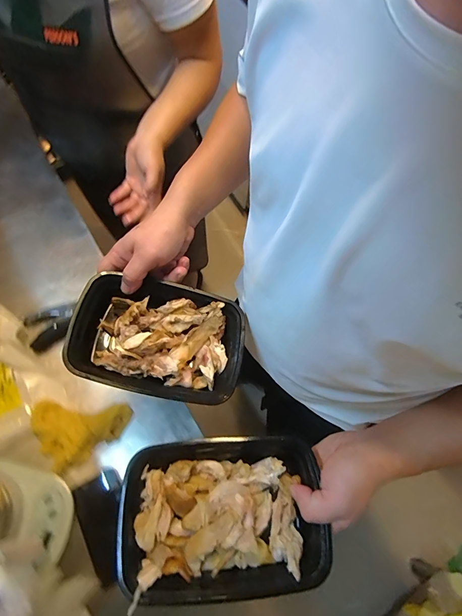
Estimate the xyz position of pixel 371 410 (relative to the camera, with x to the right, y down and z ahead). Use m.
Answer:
(0.182, 0.132, 0.438)

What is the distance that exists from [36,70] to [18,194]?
29.1cm

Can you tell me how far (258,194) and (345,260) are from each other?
0.133 metres

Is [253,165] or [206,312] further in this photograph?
[206,312]

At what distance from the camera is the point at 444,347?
0.241 metres

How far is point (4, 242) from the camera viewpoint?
752 millimetres

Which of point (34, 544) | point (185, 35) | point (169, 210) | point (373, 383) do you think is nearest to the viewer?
point (373, 383)

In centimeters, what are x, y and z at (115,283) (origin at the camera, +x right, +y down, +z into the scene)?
(-15.2, -3.3, 44.4)

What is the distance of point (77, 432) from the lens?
0.584 m

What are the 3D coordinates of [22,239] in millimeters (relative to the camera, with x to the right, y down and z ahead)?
(-470, -155, 764)

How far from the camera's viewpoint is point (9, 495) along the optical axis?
0.535 meters

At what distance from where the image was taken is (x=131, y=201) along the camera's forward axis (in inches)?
25.12

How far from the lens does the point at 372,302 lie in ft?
0.839

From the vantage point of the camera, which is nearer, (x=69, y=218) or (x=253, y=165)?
(x=253, y=165)

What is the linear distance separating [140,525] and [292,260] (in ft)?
1.009

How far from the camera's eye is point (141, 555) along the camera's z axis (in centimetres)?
35.1

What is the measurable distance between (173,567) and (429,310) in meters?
0.336

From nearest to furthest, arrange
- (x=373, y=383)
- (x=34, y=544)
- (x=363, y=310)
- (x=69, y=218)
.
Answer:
(x=363, y=310), (x=373, y=383), (x=34, y=544), (x=69, y=218)

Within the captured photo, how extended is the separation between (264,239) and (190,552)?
1.055 ft

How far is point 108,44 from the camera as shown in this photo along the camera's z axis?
1.871 ft

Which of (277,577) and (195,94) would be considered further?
(195,94)

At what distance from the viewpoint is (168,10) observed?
0.549 m

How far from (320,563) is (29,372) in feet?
1.871
